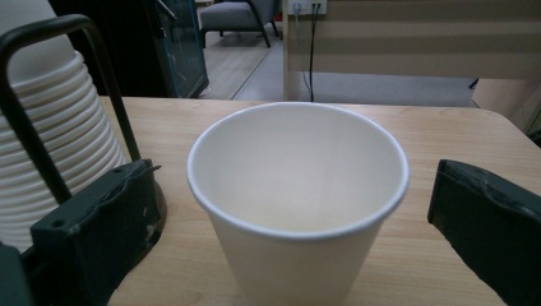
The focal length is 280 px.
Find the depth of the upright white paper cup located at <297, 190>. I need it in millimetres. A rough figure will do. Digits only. 145
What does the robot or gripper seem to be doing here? It seems to be getting ready to grasp a white cup.
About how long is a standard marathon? A standard marathon is about 42.2 kilometres long.
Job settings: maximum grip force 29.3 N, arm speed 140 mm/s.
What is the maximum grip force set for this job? The maximum grip force is set to 29.3 N.
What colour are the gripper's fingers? Black or very dark
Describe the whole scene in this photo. An open white cup stands on a light wooden table, between two dark gripper fingers. On the left is a stack of white cups next to a black metal loop. Behind the table there is a grey chair, a cable hanging from a socket, and a grey floor.
